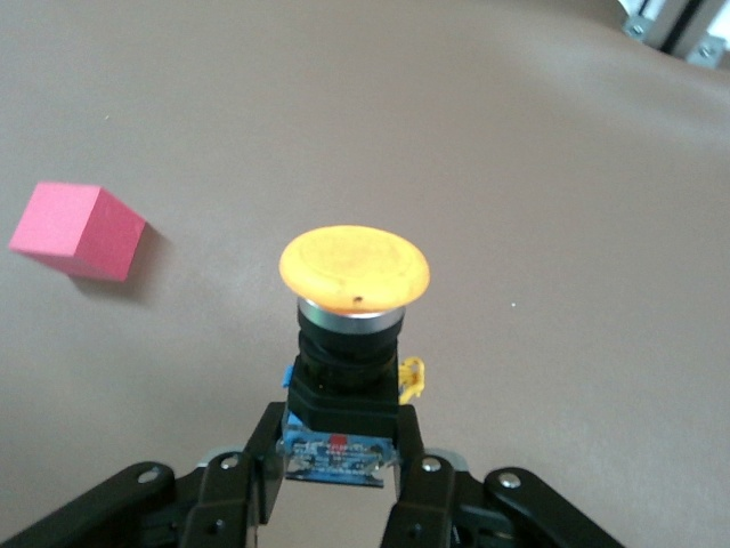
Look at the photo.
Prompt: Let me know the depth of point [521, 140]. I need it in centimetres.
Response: about 36.7 centimetres

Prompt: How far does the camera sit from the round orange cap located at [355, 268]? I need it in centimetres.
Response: about 10.9 centimetres

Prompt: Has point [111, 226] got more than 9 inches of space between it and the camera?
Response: yes

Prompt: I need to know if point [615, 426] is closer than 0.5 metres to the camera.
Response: yes

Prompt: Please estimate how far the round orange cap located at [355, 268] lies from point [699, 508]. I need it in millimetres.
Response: about 292 millimetres

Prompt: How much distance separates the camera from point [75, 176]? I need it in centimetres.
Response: about 42.2 centimetres

